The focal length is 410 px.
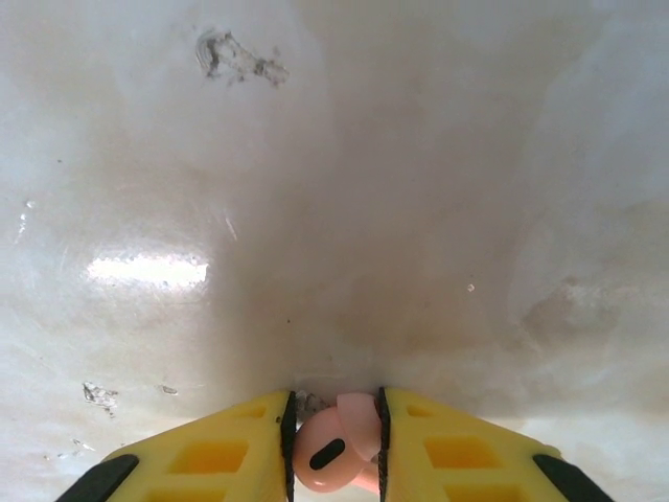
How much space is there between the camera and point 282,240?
2.96 inches

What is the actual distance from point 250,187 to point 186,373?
4.5 cm

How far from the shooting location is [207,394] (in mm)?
91

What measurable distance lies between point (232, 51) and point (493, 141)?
0.044 meters

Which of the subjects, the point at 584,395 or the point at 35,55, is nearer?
the point at 35,55

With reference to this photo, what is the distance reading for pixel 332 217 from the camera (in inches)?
2.88

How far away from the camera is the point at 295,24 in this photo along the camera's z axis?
0.197 feet

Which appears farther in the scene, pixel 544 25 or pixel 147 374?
pixel 147 374

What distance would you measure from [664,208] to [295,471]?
8.8cm

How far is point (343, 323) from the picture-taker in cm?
8.3

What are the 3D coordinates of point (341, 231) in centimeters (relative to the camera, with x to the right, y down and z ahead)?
(0.1, -0.4, 7.4)

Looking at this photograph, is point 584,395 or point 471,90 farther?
point 584,395

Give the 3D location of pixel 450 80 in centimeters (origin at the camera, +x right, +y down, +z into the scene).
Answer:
(1.8, -2.7, 6.3)

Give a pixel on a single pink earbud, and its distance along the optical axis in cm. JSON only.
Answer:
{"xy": [326, 455], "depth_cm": 8.6}

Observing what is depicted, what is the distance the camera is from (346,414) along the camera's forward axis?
3.45 inches

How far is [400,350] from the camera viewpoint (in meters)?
0.086

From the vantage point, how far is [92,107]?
0.065 meters

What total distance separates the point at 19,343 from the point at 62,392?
0.048ft
